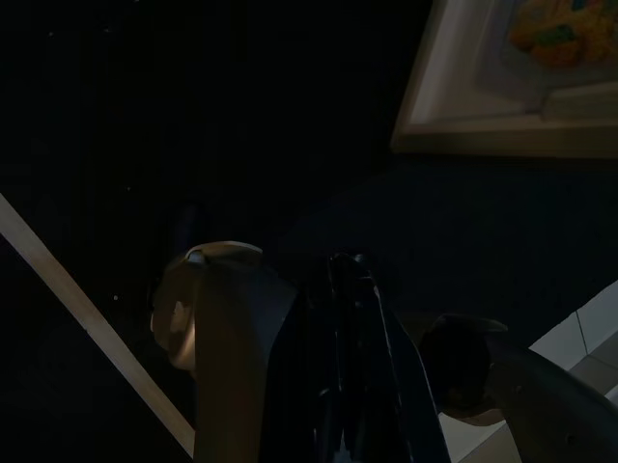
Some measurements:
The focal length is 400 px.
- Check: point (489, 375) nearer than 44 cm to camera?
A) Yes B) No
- A
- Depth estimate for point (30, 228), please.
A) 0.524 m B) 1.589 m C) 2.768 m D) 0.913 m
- A
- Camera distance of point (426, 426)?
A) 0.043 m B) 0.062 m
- B
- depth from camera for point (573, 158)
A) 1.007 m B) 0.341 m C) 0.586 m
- B
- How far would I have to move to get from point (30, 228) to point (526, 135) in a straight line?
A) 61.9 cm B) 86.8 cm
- A
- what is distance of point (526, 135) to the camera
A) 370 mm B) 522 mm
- A
